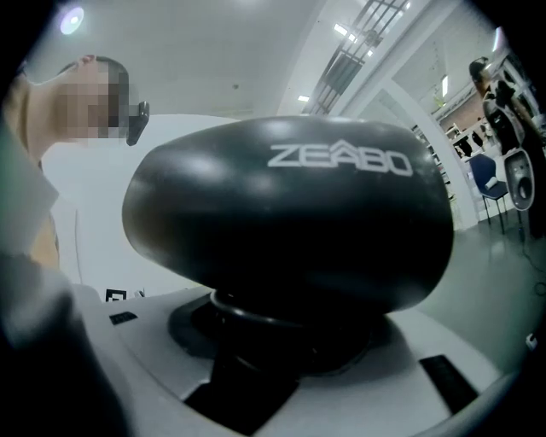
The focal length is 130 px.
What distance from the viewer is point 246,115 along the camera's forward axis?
137.87 inches

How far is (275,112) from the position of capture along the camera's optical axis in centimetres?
358.2

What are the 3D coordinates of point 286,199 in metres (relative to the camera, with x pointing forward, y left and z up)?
(0.046, -0.005, 0.007)

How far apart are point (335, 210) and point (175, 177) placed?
0.078 m

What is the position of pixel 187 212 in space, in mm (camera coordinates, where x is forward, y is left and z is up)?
(54, 40, 2)

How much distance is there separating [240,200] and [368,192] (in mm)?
49

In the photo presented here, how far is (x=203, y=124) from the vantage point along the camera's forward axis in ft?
2.907

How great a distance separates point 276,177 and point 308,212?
18 millimetres

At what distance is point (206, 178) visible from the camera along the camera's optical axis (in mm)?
53

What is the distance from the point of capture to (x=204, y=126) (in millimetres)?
878

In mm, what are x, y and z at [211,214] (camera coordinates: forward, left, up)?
(52, 26, 1)

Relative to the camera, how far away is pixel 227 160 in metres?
0.053

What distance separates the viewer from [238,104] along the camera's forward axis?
3.138 meters

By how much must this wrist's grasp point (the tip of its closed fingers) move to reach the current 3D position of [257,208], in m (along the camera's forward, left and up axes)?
(-0.058, -0.001, 0.056)

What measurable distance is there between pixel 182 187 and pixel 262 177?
0.137 ft

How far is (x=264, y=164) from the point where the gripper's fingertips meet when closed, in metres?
0.094

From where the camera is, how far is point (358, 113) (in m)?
1.604

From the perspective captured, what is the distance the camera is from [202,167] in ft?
0.180

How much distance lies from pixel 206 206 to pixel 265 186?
2.7 cm

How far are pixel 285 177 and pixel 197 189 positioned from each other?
40mm
